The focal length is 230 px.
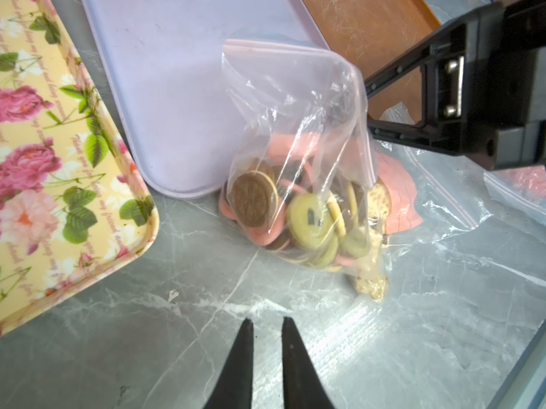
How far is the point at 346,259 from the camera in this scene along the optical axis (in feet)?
0.51

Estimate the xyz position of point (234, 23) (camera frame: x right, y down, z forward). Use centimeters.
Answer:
(-4.2, -18.2, 24.2)

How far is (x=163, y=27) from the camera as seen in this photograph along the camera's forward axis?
215 mm

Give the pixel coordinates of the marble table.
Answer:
[161,336]

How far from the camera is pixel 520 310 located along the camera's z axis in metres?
0.24

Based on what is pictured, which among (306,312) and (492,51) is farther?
(306,312)

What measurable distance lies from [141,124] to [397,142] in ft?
0.62

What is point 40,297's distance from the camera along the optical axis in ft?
0.43

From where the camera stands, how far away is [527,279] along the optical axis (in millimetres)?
252

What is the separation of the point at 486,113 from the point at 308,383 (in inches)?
5.99

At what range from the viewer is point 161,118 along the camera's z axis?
18.6 cm

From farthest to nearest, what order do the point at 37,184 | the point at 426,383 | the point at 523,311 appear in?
the point at 523,311 > the point at 426,383 > the point at 37,184

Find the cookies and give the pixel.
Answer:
(303, 220)

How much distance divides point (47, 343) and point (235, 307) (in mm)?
108

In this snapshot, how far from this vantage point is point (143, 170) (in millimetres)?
168

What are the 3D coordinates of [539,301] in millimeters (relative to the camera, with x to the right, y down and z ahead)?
(280, 96, 247)

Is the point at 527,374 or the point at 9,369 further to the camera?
the point at 527,374

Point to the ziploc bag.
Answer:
(303, 117)

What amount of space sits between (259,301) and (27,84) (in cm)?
22.8

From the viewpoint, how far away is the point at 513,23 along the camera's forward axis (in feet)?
0.35
